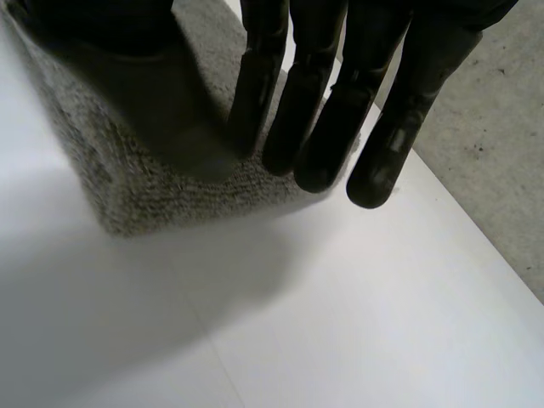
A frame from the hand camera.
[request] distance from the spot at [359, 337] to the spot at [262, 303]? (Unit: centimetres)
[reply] ~6.5 centimetres
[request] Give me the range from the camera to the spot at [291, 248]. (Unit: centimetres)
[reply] Depth: 19.8 centimetres.
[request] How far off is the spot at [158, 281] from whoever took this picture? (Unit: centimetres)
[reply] Depth: 14.2 centimetres.
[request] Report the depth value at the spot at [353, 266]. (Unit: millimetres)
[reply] It's 222 millimetres away.
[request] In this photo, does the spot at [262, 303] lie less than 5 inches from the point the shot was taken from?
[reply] no
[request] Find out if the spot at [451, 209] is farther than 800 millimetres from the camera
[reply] no
